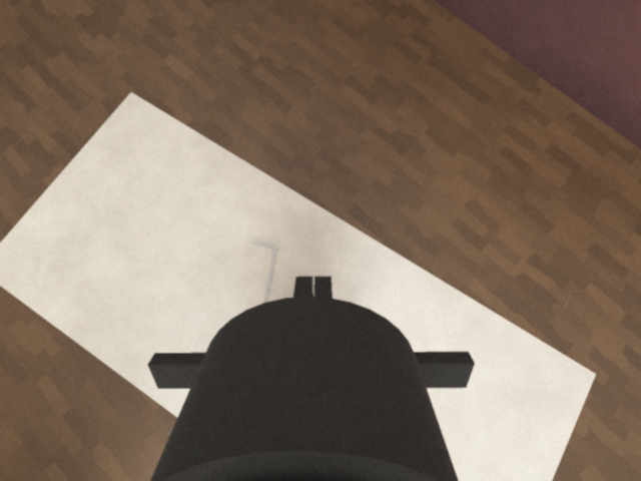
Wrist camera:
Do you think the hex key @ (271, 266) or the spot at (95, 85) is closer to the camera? hex key @ (271, 266)
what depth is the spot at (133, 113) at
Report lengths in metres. 0.296
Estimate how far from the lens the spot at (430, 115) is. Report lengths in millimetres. 296
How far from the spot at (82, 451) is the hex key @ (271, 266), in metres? 0.212
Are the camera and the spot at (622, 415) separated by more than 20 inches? No.
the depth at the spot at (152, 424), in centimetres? 23.9
